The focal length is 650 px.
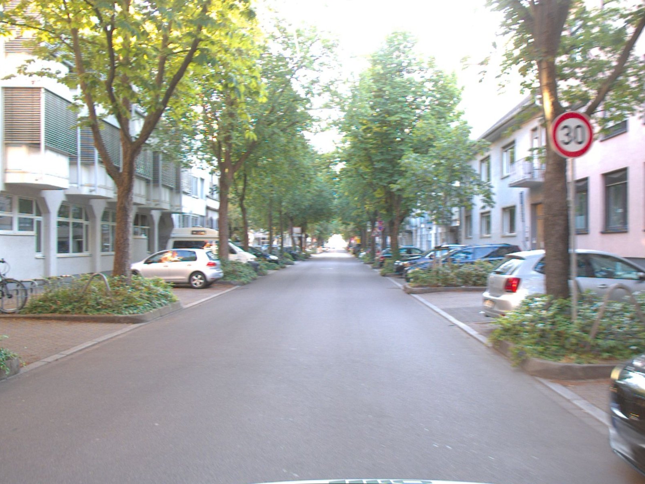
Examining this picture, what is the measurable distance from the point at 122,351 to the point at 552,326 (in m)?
6.34

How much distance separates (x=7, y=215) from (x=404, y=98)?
1861 cm

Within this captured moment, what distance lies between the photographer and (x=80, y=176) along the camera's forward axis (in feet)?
79.1

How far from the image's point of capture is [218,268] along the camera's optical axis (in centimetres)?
2579

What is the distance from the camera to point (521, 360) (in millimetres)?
8434

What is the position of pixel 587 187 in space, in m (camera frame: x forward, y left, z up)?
(23.73, -9.81, 1.92)

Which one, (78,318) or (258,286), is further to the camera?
(258,286)

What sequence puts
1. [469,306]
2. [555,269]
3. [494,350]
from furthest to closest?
1. [469,306]
2. [494,350]
3. [555,269]

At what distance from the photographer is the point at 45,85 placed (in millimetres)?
21081

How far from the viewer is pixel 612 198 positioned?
72.6ft

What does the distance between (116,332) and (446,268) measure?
1403cm

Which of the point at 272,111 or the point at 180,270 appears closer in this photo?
the point at 180,270

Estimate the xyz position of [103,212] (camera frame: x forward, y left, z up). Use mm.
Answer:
(30162, 9991, 1273)

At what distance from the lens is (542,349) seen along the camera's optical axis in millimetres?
8197

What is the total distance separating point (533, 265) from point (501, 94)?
3277 millimetres

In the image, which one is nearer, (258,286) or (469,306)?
(469,306)

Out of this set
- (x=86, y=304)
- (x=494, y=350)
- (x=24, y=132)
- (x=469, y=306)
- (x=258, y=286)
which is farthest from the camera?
(x=258, y=286)

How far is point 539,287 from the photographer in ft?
36.3

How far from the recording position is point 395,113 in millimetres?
33170

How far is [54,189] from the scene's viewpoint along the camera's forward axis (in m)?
23.4

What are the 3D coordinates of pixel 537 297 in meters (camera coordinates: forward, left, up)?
(9.50, -3.18, -0.77)

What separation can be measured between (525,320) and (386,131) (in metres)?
25.8

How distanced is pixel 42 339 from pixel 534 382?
827 cm
